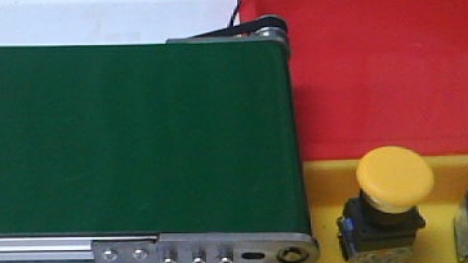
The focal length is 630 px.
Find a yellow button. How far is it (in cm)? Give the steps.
Pixel: (395, 177)
Edges: (373, 150), (416, 203)
Apparent size = √((416 − 373)² + (203 − 150)²) = 68 px
Physical size ≈ 3.6 cm
Distance from the camera = focal length × physical size ÷ apparent size = 630 × 3.6 ÷ 68 = 33.4 cm
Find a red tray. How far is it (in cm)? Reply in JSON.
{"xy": [444, 39], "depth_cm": 50.5}
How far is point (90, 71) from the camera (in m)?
0.393
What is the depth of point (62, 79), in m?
0.390
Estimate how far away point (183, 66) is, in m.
0.392
